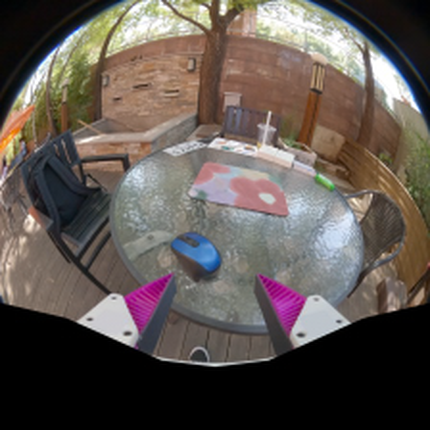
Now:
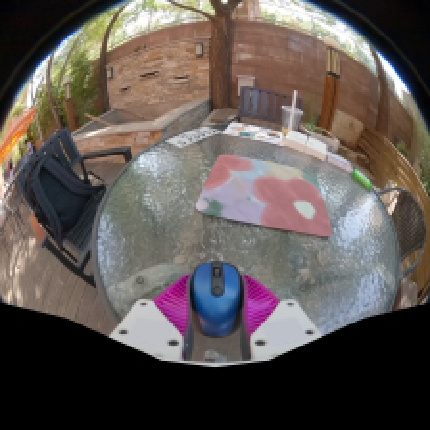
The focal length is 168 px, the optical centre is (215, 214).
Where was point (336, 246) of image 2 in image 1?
[292, 222]
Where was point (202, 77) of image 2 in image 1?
[191, 93]
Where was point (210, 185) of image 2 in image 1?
[198, 181]
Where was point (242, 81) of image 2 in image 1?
[229, 98]
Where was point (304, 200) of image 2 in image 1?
[267, 193]
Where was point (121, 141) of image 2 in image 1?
[113, 150]
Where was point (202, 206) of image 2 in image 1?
[193, 193]
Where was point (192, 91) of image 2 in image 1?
[181, 106]
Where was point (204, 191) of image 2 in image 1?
[194, 184]
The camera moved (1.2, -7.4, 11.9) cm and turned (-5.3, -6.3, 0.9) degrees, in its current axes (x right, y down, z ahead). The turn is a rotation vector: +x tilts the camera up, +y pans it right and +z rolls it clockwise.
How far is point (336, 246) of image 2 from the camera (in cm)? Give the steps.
Same point in image 1: (292, 222)
Lens distortion: too large to triangulate
Depth ≈ 23.6 cm
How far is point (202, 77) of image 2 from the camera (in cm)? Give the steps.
Same point in image 1: (191, 93)
Lens distortion: too large to triangulate
Depth ≈ 232.4 cm
